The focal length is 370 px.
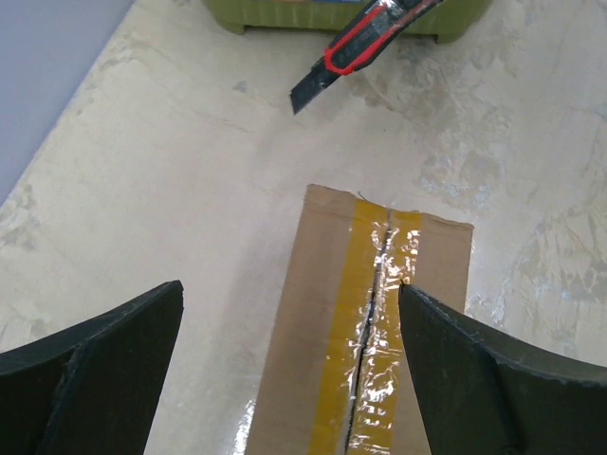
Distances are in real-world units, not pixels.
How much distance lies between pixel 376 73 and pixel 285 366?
360mm

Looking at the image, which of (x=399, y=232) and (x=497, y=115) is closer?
(x=399, y=232)

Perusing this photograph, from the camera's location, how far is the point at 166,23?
1.499 ft

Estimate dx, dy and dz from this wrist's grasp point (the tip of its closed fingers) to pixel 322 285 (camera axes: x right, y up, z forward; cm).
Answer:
(1.6, -1.0, 8.1)

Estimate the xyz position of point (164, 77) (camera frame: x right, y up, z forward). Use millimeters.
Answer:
(-172, 182, 435)

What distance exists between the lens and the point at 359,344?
219 mm

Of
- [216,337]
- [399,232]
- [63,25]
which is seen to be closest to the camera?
[399,232]

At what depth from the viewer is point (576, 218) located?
39.0cm

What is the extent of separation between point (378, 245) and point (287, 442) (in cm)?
12.6

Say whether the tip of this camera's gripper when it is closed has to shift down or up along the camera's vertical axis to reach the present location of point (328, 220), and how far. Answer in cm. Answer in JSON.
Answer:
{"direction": "up", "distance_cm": 3.1}

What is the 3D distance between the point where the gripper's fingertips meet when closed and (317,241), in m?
0.092

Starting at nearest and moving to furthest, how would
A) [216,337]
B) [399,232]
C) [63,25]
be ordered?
1. [399,232]
2. [216,337]
3. [63,25]

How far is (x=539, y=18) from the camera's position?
46.5cm

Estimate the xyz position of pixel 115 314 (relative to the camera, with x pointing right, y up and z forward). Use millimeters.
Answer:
(-56, -24, 106)

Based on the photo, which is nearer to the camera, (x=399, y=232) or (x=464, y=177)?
(x=399, y=232)

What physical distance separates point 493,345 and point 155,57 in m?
0.486

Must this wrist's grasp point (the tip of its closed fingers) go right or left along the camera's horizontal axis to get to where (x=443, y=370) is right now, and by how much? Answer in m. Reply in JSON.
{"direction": "right", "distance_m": 0.045}

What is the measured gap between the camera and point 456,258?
23.6 centimetres

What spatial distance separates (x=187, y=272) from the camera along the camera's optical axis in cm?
37.0

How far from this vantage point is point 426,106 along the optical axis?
426 millimetres

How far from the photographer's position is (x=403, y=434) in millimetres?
206

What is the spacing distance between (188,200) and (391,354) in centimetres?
26.9

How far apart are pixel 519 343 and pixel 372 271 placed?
0.471 ft

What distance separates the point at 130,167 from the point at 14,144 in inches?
4.43

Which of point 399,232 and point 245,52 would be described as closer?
point 399,232

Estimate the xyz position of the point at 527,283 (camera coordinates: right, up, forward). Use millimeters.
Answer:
(220, -54, 370)

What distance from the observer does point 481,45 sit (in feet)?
1.483
